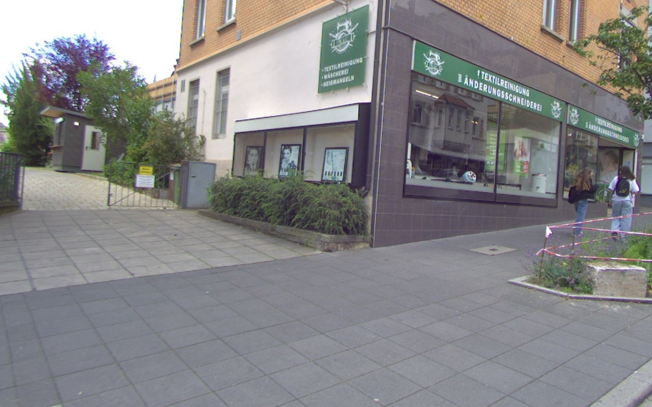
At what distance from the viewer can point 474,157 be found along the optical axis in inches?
498

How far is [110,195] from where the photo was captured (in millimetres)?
13149

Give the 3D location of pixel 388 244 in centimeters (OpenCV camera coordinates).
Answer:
(115, 72, 825)

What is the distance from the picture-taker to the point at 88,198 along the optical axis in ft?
40.0

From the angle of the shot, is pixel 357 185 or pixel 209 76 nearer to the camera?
pixel 357 185

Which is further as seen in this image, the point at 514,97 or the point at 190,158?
the point at 190,158

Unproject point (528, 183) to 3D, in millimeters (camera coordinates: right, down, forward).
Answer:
(5950, -554, 12931)

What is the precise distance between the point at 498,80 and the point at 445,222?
3528 mm

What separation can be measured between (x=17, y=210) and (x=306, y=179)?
6143 mm

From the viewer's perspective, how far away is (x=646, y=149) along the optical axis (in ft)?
62.5

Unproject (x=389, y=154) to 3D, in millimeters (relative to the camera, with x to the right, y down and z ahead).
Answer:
(1167, -855, 8123)

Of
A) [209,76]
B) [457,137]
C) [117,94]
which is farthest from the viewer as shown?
[117,94]

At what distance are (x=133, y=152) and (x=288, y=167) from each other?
297 inches

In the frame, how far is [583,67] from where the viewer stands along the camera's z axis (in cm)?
1287

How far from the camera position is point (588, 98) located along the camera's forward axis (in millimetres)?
13010

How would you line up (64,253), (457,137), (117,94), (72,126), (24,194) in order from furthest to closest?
(72,126) → (117,94) → (24,194) → (457,137) → (64,253)

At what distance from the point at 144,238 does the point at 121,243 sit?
0.56 metres

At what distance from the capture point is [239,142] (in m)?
12.0

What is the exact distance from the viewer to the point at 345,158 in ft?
28.3

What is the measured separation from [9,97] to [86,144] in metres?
25.4

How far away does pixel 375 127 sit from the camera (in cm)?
802

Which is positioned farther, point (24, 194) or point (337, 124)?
point (24, 194)

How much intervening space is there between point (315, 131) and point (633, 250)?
6.01 m
